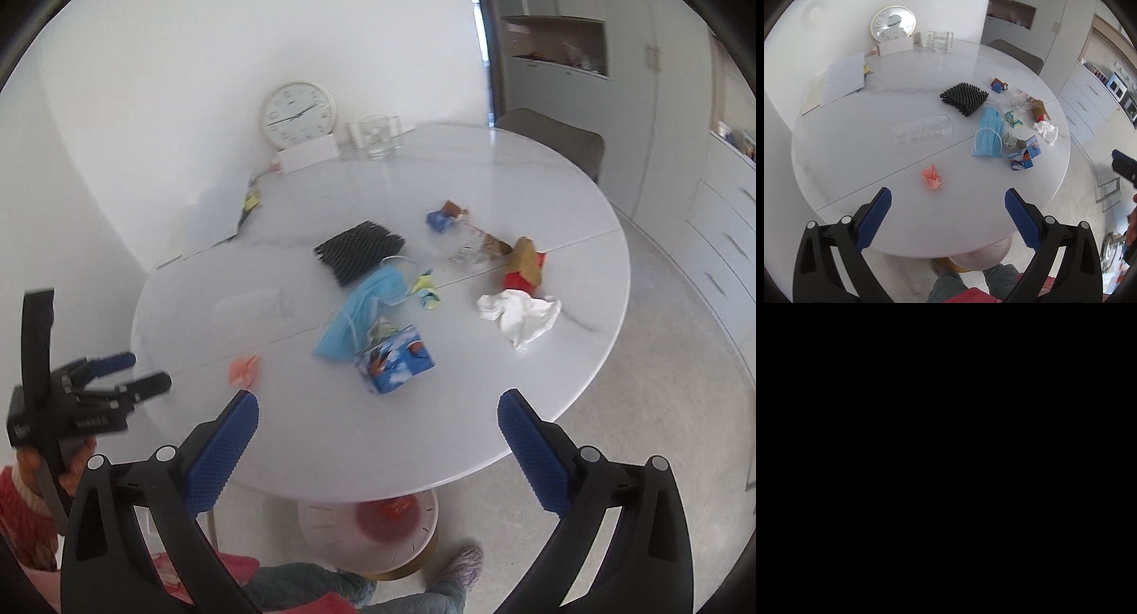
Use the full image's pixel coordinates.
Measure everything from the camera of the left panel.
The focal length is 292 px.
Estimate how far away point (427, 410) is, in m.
0.302
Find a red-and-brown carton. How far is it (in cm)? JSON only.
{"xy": [525, 269], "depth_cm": 33.7}
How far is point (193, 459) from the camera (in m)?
0.061
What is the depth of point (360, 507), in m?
0.615
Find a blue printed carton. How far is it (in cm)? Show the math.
Pixel: (395, 359)
Edges: (364, 379), (423, 344)
Span in pixels = sqrt((423 - 364)**2 + (379 - 344)**2) = 69 px
True span ~ 7.2 cm
Distance = focal length * true span / span in pixels = 292 * 7.2 / 69 = 30.5 cm
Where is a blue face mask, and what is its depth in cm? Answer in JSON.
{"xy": [364, 312], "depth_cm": 36.0}
